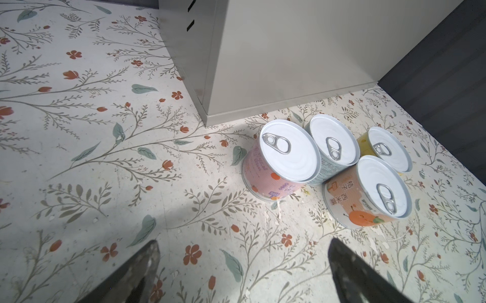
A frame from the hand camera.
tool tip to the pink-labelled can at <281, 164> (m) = 0.095
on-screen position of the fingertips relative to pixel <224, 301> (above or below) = above
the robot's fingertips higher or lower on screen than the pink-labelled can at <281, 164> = lower
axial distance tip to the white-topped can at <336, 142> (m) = 0.138
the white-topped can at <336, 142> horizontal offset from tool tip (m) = right 0.123
